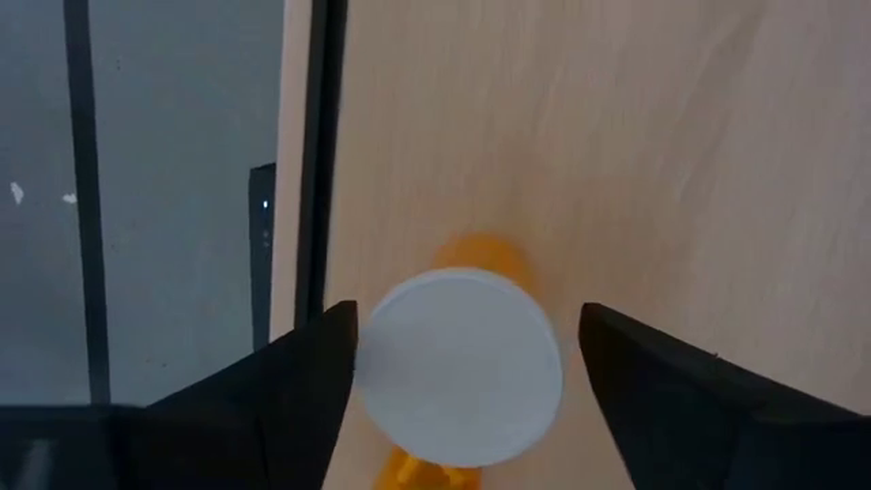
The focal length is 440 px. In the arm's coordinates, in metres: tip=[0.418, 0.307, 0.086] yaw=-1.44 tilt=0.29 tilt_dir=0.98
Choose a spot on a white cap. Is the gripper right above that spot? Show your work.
White cap: pixel (457, 374)
Going straight down, the gripper lands at: (479, 326)
Error right in the picture ≈ -0.002 m
Error up in the picture ≈ -0.004 m
Picture right, in the arm's axes = (cos(yaw), sin(yaw)) = (cos(-1.44), sin(-1.44)) = (0.130, -0.991)
Picture up, in the arm's axes = (-sin(yaw), cos(yaw)) = (0.991, 0.130)
Move = error right * picture right + error up * picture up = -0.002 * (0.130, -0.991) + (-0.004) * (0.991, 0.130) = (-0.004, 0.001) m
Goal = tip + move = (0.418, 0.307) + (-0.004, 0.001) = (0.414, 0.308) m
Distance to move = sqrt((-0.004)^2 + 0.001^2) = 0.004 m
Lined up (within 0.02 m)? 0.004 < 0.02, so yes
